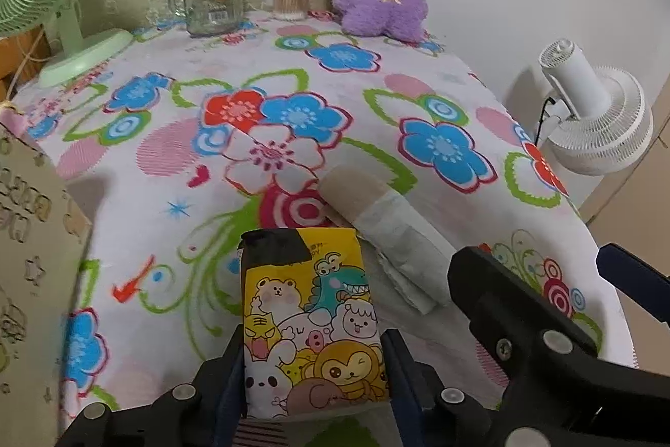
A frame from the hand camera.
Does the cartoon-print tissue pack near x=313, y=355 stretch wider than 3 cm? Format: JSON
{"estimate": true}
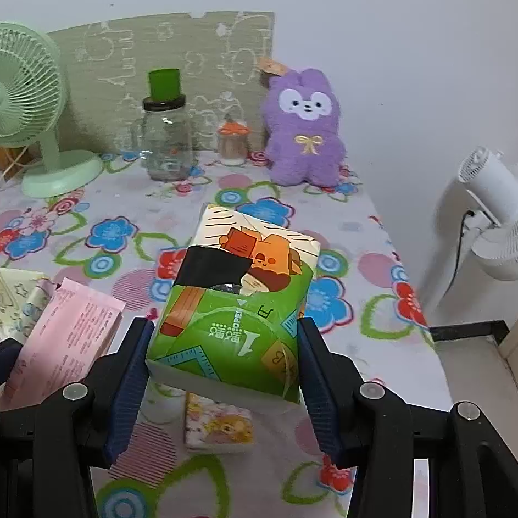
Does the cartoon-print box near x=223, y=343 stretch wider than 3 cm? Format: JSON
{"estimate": true}
